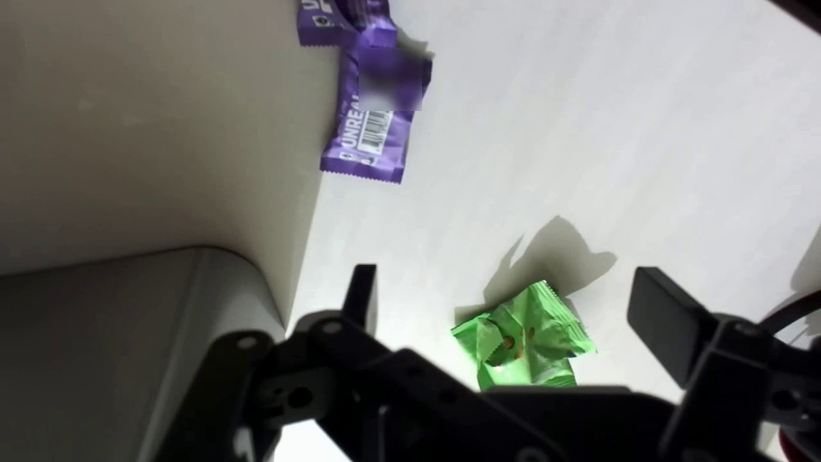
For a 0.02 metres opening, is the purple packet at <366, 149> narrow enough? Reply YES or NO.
NO
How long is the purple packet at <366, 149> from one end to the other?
0.073 metres
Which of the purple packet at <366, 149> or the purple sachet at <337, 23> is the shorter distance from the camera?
the purple sachet
